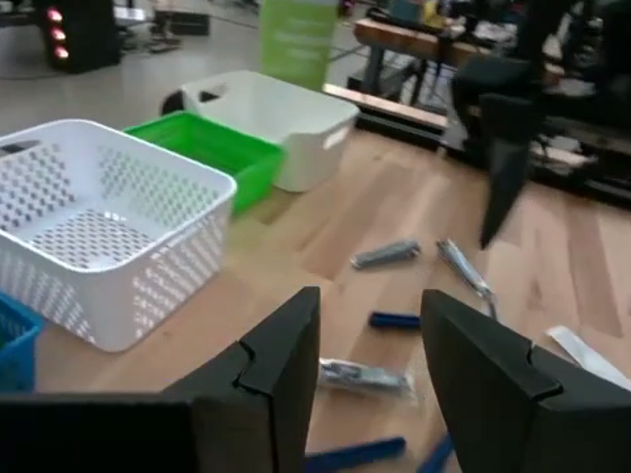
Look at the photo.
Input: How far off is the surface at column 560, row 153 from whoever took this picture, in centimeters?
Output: approximately 69.0 centimeters
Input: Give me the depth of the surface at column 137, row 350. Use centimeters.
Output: approximately 30.8 centimeters
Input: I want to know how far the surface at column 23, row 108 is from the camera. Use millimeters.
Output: approximately 2595 millimeters
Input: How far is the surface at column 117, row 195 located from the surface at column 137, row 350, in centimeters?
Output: approximately 18.0 centimeters
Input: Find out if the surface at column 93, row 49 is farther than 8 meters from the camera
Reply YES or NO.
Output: NO
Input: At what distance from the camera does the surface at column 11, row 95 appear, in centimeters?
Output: approximately 271.2 centimeters
